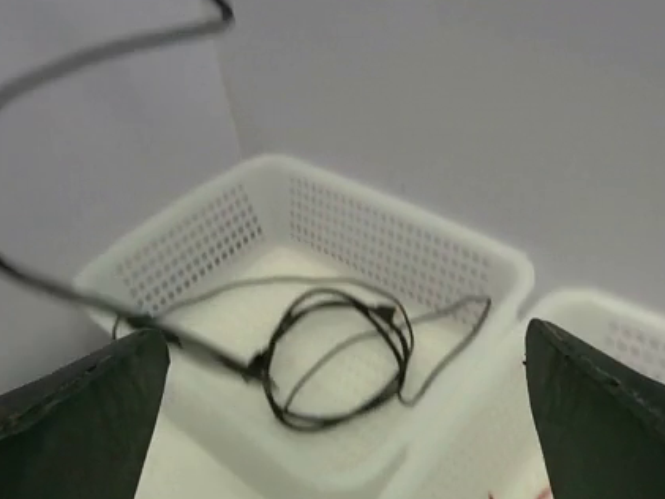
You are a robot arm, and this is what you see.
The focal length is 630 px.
- Which one is closer up, pixel <656, 472> or pixel <438, 187>? Use a full sentence.
- Looking at pixel <656, 472> and pixel <438, 187>, what sits nearer the lens is pixel <656, 472>.
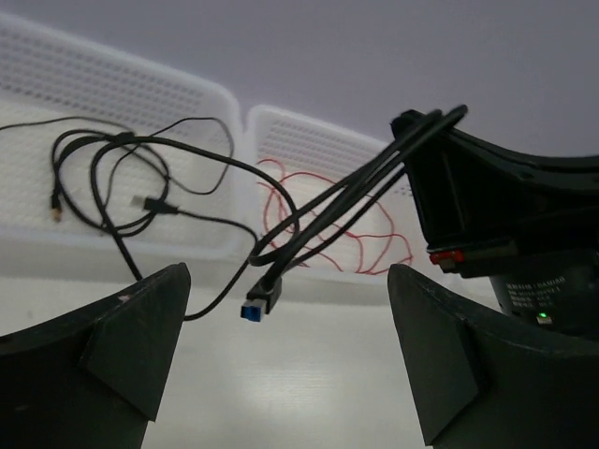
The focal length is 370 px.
- Which one is closer up, pixel <198, 226> or pixel <321, 152>? Use a full sentence.
- Looking at pixel <198, 226> and pixel <321, 152>, what sits nearer the lens is pixel <198, 226>.
